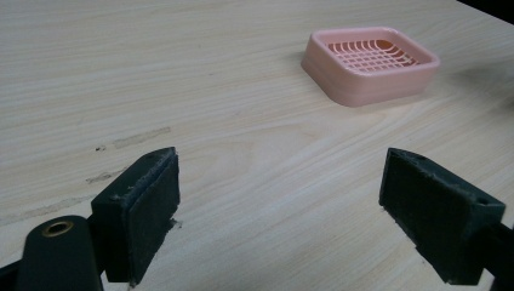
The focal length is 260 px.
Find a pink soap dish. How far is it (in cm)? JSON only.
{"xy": [384, 70], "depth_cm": 23.4}
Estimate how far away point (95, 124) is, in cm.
19.4
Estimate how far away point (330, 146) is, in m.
0.211
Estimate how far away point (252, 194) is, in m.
0.173
